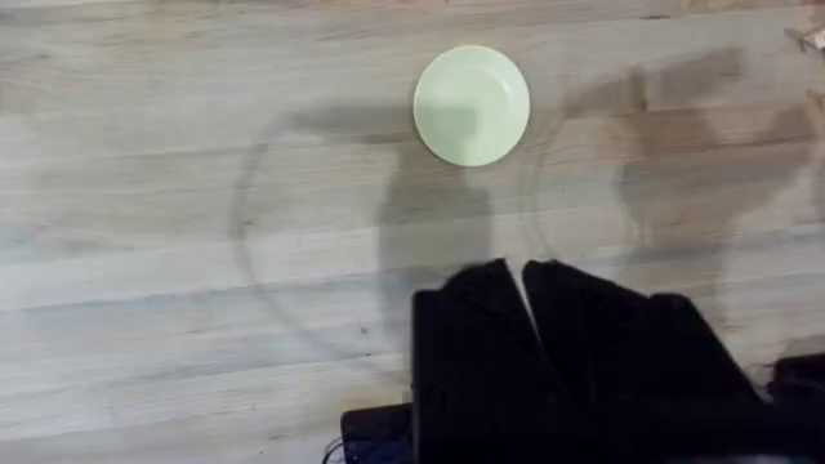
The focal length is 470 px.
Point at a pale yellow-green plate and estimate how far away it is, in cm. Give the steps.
Position in the image: (471, 102)
Edge pixels: (471, 45), (471, 165)
Size in pixels = 165 − 45 = 120 px
True size ≈ 11.5 cm
Distance from the camera = focal length × true size ÷ size in pixels = 470 × 11.5 ÷ 120 = 45.0 cm
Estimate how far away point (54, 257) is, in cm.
46.2
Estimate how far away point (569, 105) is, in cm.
47.5
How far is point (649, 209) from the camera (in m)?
0.50
